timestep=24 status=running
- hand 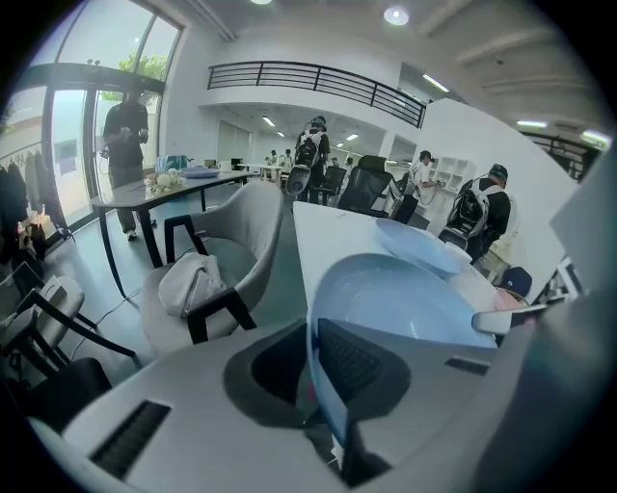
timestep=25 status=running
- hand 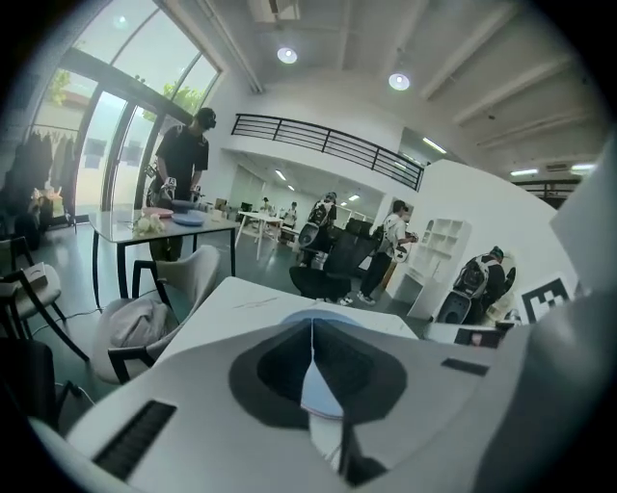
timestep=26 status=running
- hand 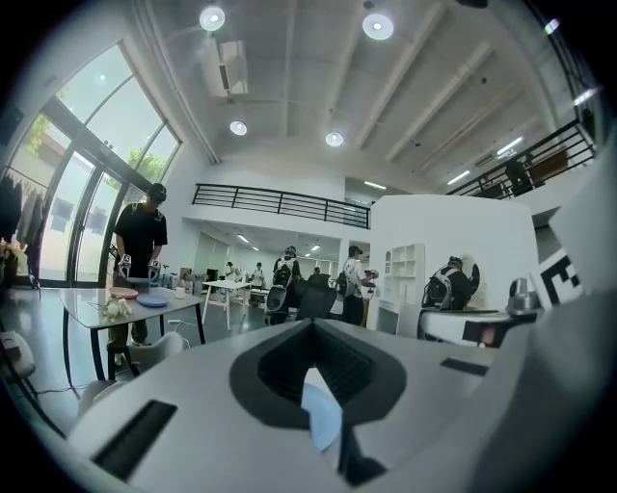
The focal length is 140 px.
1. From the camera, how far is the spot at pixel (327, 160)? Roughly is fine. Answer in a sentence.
The scene depth at the spot at pixel (327, 160) is 479 cm.
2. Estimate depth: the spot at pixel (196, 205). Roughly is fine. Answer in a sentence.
In this image, the depth of the spot at pixel (196, 205) is roughly 393 cm.
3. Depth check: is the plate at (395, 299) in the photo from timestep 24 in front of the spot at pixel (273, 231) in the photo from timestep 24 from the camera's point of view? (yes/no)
yes
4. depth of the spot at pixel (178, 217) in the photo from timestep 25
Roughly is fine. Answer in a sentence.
The spot at pixel (178, 217) in the photo from timestep 25 has a depth from the camera of 80 cm.
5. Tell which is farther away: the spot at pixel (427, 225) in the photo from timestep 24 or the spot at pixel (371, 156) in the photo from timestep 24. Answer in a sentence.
Ranking the spot at pixel (427, 225) in the photo from timestep 24 and the spot at pixel (371, 156) in the photo from timestep 24 by depth, the farther comes out as the spot at pixel (427, 225) in the photo from timestep 24.
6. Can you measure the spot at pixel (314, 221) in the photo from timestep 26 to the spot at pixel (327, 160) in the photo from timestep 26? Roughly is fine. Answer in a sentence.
Measured in 3D, the distance from the spot at pixel (314, 221) in the photo from timestep 26 to the spot at pixel (327, 160) in the photo from timestep 26 is 251 cm.
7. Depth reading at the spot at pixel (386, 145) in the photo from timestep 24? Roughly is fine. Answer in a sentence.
The estimated depth of the spot at pixel (386, 145) in the photo from timestep 24 from the camera is 307 cm.
